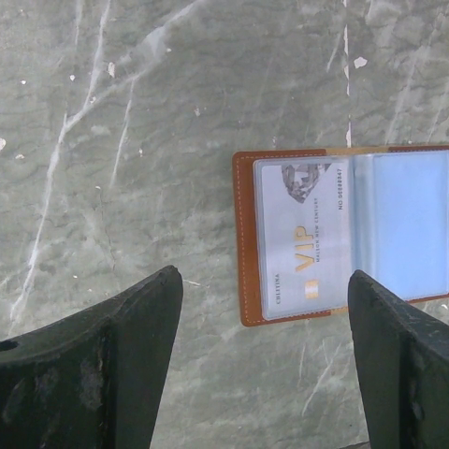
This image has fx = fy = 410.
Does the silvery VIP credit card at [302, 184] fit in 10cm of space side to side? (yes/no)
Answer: Yes.
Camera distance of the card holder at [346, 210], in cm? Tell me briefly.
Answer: The estimated depth of the card holder at [346, 210] from the camera is 24.7cm.
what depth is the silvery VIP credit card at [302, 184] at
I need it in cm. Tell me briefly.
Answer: The camera is separated from the silvery VIP credit card at [302, 184] by 23.8cm.
